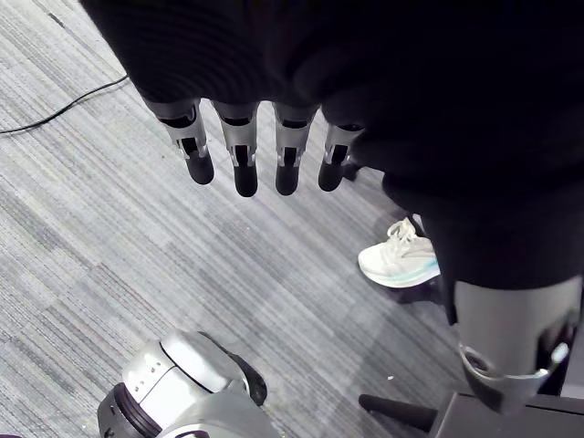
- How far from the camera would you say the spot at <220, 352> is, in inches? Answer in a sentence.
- The distance from the camera to the spot at <220, 352> is 12.4 in.
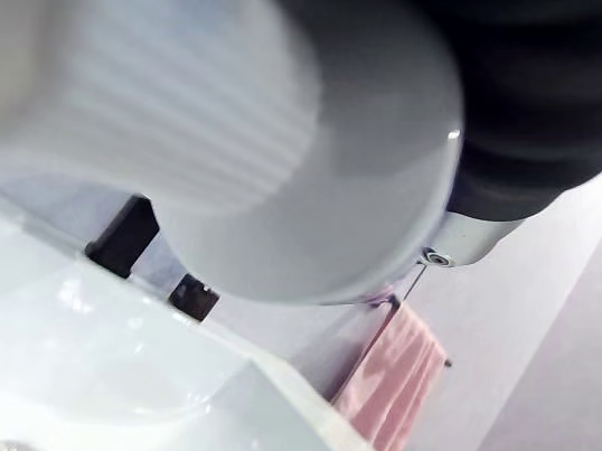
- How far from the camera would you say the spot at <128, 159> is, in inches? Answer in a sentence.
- The distance from the camera to the spot at <128, 159> is 2.3 in.
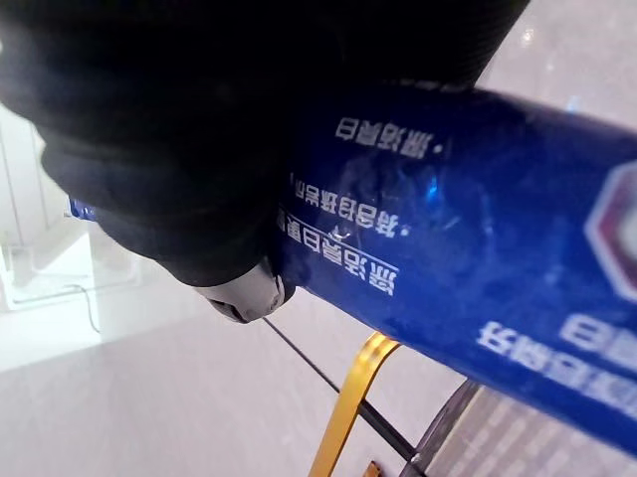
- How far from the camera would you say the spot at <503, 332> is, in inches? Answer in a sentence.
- The distance from the camera to the spot at <503, 332> is 2.0 in.
